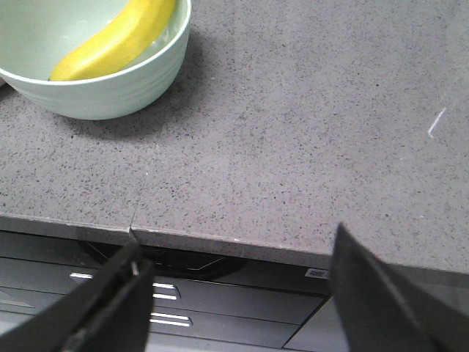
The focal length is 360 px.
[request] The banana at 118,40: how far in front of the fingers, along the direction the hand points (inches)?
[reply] 11.0in forward.
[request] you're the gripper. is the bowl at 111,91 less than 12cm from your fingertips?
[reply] No.
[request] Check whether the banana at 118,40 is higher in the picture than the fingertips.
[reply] Yes.
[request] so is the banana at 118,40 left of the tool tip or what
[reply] Yes.
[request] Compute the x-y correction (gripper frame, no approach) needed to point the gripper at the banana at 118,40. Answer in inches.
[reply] 4.6in left, 2.4in up.
